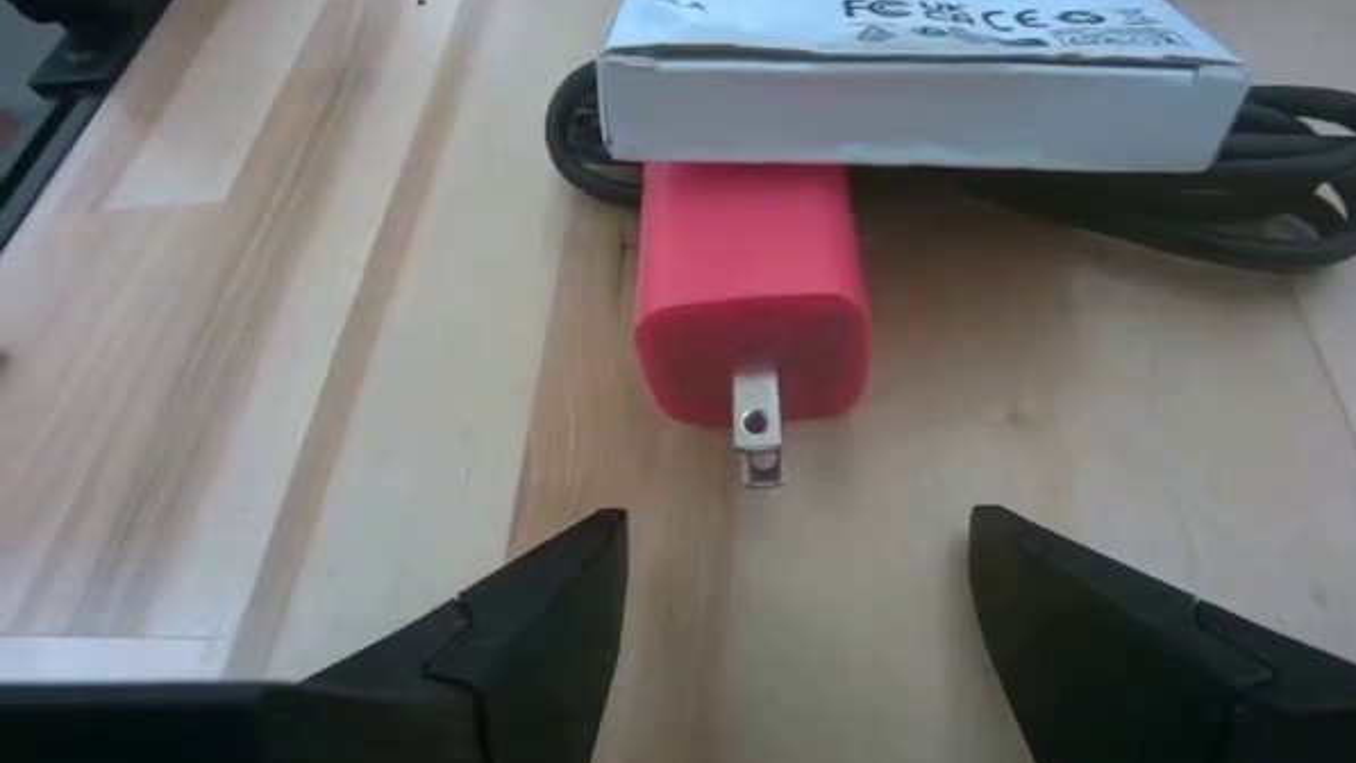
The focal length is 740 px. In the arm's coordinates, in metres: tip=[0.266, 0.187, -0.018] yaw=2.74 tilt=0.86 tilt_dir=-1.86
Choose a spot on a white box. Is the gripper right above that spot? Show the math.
White box: at (909, 76)
Spot straight below the gripper: (801, 546)
Error right in the picture ≈ 0.018 m
Error up in the picture ≈ 0.048 m
Picture right, in the arm's axes = (cos(yaw), sin(yaw)) = (cos(2.74), sin(2.74)) = (-0.920, 0.391)
Picture up, in the arm's axes = (-sin(yaw), cos(yaw)) = (-0.391, -0.920)
Move = error right × picture right + error up × picture up = 0.018 × (-0.920, 0.391) + 0.048 × (-0.391, -0.920) = (-0.035, -0.037) m
New position = tip + move = (0.266, 0.187) + (-0.035, -0.037) = (0.231, 0.150) m
Distance to move = √((-0.035)² + (-0.037)²) = 0.051 m
Lined up (within 0.02 m)? 0.051 ≥ 0.02, so no
